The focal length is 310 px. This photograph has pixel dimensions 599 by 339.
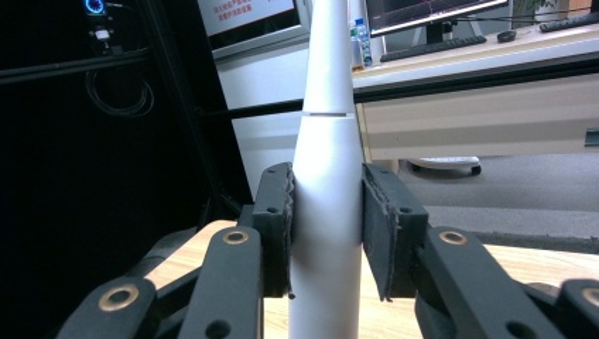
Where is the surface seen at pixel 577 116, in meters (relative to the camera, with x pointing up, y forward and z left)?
(0.177, 1.026, -0.936)

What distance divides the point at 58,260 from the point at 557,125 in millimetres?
1803

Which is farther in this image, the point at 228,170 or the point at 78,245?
the point at 228,170

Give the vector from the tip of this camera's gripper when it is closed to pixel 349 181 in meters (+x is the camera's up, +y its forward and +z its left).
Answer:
(0.002, -0.011, -0.008)

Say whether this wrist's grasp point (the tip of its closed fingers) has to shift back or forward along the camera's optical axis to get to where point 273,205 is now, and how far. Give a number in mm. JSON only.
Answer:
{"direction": "back", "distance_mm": 34}

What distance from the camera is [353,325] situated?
11.3cm

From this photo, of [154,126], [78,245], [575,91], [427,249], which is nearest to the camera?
[427,249]

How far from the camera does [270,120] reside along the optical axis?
155.8cm

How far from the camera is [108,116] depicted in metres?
1.238

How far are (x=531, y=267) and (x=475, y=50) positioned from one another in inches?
41.15

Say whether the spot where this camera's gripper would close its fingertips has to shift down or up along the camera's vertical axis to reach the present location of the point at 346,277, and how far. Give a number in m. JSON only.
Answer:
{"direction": "down", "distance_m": 0.029}

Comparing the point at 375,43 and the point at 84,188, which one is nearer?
the point at 84,188

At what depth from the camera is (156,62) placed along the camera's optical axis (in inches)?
53.76

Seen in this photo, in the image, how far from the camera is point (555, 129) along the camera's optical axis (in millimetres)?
1065

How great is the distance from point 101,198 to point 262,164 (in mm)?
768

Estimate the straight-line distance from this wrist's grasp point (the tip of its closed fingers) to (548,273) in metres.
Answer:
0.374

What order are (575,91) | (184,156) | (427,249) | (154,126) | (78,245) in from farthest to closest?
(184,156), (154,126), (78,245), (575,91), (427,249)

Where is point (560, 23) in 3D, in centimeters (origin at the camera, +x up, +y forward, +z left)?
(54.7, 114.5, -97.9)

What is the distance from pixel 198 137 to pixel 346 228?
141.7 centimetres

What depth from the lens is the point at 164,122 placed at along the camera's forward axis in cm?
145.6

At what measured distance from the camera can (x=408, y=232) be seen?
73 mm

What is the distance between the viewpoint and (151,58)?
1.358 m

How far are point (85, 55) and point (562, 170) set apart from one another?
2177 millimetres

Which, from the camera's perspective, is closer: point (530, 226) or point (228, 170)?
point (530, 226)

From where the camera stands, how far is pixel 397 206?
0.076 meters

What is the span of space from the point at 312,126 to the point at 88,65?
1378 millimetres

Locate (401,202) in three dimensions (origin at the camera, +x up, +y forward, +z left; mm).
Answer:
(-9, 78, -26)
